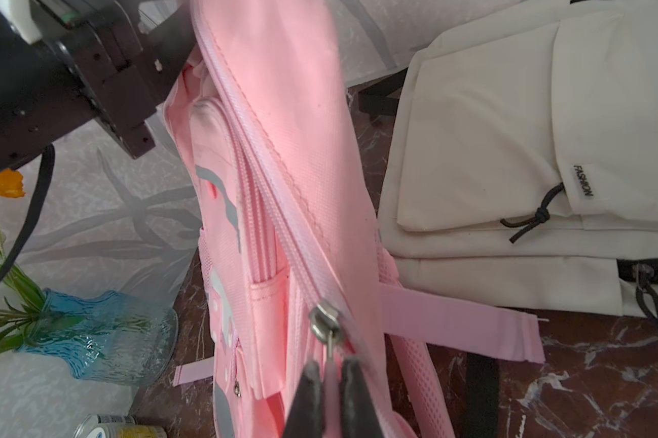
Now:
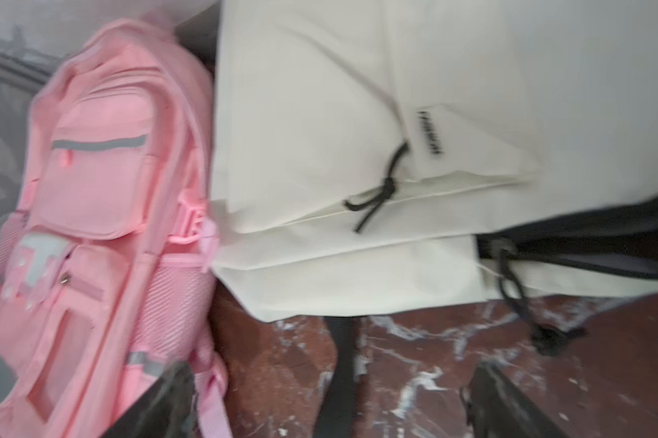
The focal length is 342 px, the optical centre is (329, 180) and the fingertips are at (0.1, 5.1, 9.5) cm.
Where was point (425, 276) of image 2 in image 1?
[570, 283]
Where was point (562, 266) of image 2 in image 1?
out of view
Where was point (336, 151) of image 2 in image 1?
[497, 184]
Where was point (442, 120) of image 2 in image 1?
[595, 173]
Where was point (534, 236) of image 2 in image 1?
out of view
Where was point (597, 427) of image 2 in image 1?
out of view
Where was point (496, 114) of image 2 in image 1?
[644, 176]
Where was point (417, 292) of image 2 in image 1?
[562, 294]
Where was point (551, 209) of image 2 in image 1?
out of view
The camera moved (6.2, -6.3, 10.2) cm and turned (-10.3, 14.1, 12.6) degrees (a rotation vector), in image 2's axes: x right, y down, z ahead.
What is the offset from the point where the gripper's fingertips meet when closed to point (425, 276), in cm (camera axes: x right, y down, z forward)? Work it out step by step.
Same point in image 1: (570, 283)
Lens distortion: small
Corrected for the turn = (570, 283) rotated by (10.3, -14.1, -12.6) degrees = (465, 172)
Parallax in y = 172 - 276 = -104 px
Pixels from centre = 172 - 180 = -8 px
Depth = (focal length · move down - pixels from centre · move ahead) / parallax = (342 · (-6.3) - (-8) · 10.2) / (-104) = (-2154.6 - (-81.6)) / (-104) = -2073 / (-104) = 19.9 cm
Right of the camera ≈ 5.6 cm
Down from the camera ≈ 5.2 cm
From the fingertips = (right, down, depth) - fingertips = (5.6, 5.2, 19.9) - (0.1, 5.1, 9.5) = (5.5, 0.1, 10.4) cm
Would closing now pinch that exact spot? no
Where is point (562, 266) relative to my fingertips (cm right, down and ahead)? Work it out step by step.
Same point in image 1: out of view, so can't triangulate
Estimated depth ≈ 16.2 cm
Right of the camera ≈ 11.1 cm
Down from the camera ≈ 3.8 cm
From the fingertips = (right, down, depth) - fingertips = (11.1, 3.8, 16.2) - (0.1, 5.1, 9.5) = (11.0, -1.3, 6.7) cm
Would closing now pinch that exact spot? no
